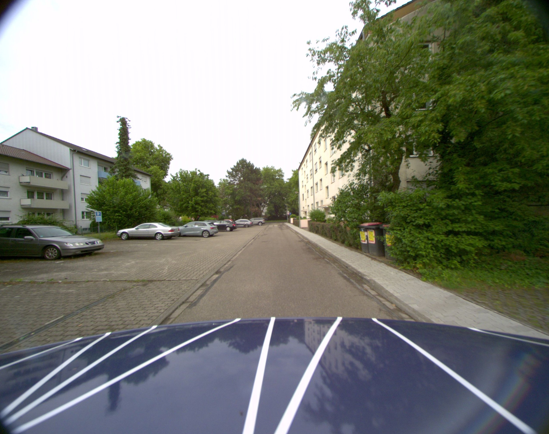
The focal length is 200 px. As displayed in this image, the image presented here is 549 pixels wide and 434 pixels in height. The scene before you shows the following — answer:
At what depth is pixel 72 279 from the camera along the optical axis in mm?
5887

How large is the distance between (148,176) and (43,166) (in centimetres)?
1958

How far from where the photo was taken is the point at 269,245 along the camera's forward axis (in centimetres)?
1170

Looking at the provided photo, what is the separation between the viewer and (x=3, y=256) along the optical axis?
311 inches

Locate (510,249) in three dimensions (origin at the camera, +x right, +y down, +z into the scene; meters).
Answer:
(5.86, 0.81, 4.91)

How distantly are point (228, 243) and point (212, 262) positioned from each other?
593cm

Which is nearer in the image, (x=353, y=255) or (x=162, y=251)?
(x=353, y=255)

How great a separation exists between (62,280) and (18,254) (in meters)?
4.64

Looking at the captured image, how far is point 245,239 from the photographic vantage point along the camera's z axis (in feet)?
51.2

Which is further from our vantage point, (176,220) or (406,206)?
(176,220)

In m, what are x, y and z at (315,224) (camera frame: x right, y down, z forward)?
(3.22, 0.57, 15.66)

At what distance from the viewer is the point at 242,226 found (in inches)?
1422

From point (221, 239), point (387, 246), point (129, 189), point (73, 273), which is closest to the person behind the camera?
point (387, 246)

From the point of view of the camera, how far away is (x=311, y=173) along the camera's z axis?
32442mm

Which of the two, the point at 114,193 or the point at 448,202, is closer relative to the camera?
the point at 448,202

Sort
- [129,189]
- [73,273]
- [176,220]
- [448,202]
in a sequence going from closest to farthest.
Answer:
[448,202] < [73,273] < [129,189] < [176,220]

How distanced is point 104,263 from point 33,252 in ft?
9.60

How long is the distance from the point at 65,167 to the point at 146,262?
3376 cm

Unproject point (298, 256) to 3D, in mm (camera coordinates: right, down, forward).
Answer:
(1017, 1668, 8348)

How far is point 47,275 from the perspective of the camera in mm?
6285

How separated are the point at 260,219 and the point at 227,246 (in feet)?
96.3

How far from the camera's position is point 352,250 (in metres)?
8.42

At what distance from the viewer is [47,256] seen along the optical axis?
26.2 ft
